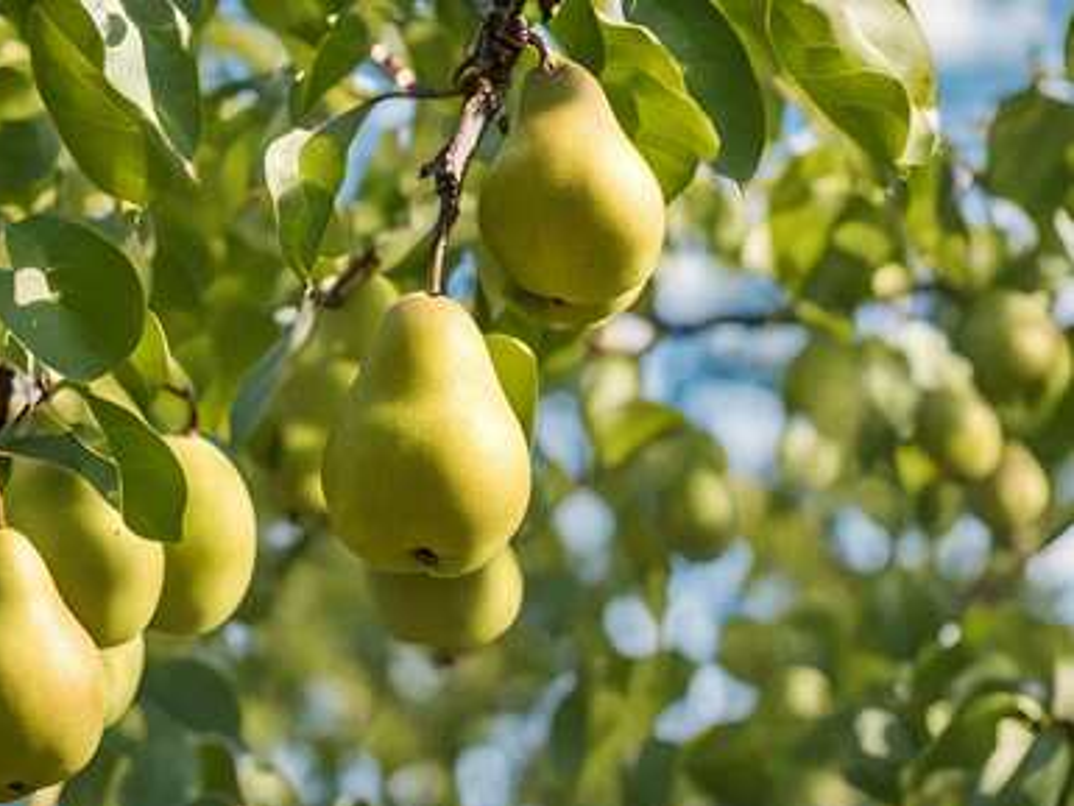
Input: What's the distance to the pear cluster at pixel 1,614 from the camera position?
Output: 1096 mm
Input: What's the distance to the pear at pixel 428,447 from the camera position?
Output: 1097 mm
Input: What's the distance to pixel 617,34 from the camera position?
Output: 1167 mm
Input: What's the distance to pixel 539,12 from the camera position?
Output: 1227 mm
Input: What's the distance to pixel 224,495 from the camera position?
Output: 1229 mm
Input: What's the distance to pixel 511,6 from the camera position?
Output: 1187 mm
